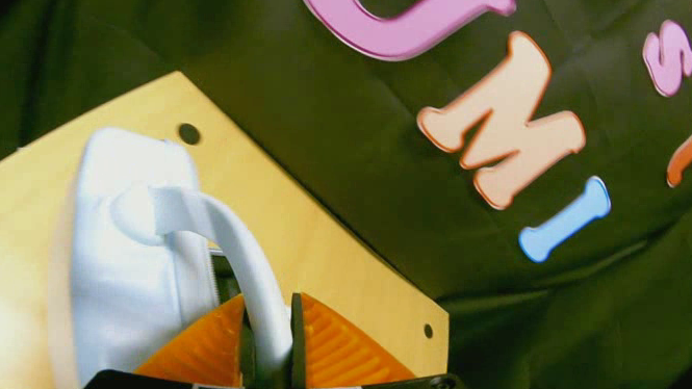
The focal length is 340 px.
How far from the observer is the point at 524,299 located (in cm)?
90.4

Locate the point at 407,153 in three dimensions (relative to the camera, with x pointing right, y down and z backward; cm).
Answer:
(12.0, -8.7, -63.1)

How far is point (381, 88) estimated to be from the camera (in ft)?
1.820

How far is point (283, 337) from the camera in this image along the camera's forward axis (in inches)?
4.16

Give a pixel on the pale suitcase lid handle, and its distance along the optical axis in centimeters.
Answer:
(239, 249), 13.0 centimeters

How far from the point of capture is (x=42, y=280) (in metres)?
0.259

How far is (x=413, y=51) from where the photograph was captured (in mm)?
501

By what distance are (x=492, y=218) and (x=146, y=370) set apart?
2.445 ft

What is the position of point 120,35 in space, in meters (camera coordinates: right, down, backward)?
(-0.487, -0.396, -0.530)

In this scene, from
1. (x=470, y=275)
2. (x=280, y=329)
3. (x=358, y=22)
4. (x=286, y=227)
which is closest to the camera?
(x=280, y=329)

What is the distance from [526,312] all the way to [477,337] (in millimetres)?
191

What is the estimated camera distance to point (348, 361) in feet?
0.304

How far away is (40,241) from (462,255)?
842mm

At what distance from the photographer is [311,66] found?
0.548m

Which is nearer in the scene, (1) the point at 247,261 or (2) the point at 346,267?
(1) the point at 247,261

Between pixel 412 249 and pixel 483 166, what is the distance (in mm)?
294

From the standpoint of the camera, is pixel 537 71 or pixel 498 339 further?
pixel 498 339

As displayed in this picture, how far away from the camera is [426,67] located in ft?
1.695
